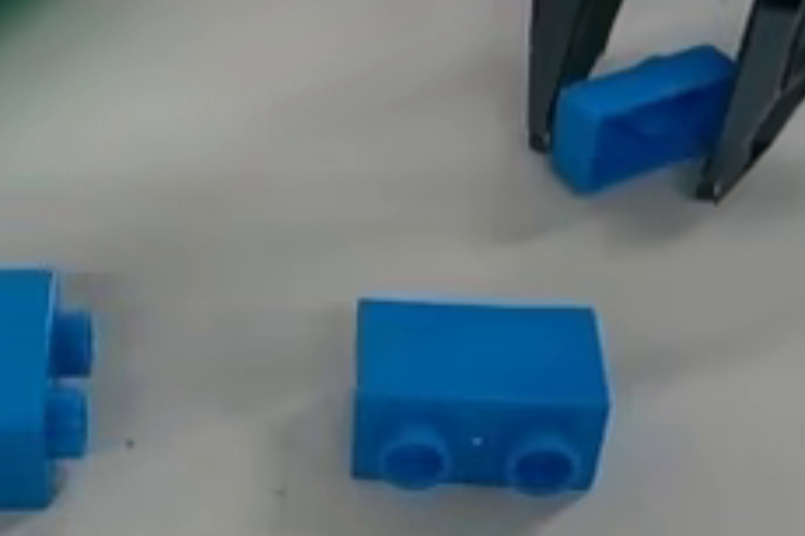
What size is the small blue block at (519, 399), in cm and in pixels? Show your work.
Physical span ~ 3.1 cm
Endpoints: (358, 392), (609, 404)
Span in pixels = sqrt((609 - 358)**2 + (404 - 392)**2) = 251 px
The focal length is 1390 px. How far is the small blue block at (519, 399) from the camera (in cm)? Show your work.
Depth = focal length * physical span / span in pixels = 1390 * 3.1 / 251 = 17.2 cm
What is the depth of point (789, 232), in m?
0.220
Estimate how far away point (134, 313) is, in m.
0.206
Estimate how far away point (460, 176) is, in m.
0.231
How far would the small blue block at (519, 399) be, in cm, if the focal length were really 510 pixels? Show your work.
Depth = focal length * physical span / span in pixels = 510 * 3.1 / 251 = 6.3 cm
